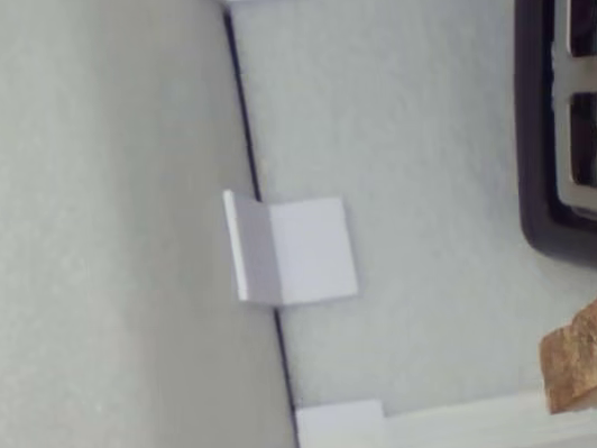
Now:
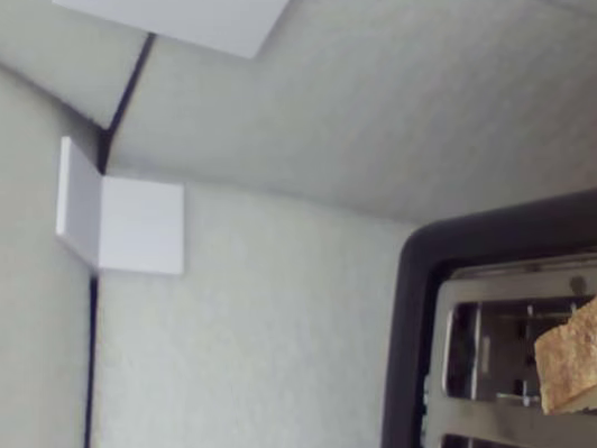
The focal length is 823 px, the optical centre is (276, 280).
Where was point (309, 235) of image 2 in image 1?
out of view
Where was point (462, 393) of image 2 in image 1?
[588, 51]
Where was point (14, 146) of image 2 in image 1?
out of view
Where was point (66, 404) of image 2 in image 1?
[227, 131]
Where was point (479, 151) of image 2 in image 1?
out of view
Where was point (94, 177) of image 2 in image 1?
out of view
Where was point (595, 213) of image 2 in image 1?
out of view
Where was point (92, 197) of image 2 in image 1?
out of view
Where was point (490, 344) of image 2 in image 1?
out of view
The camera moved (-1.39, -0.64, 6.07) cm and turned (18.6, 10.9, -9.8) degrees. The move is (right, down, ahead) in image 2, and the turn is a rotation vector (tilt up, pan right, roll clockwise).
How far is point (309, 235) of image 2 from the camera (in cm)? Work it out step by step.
In image 1: out of view, so can't triangulate
Depth ≈ 65.0 cm
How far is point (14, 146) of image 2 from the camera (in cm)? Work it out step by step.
In image 1: out of view, so can't triangulate
Depth ≈ 51.0 cm
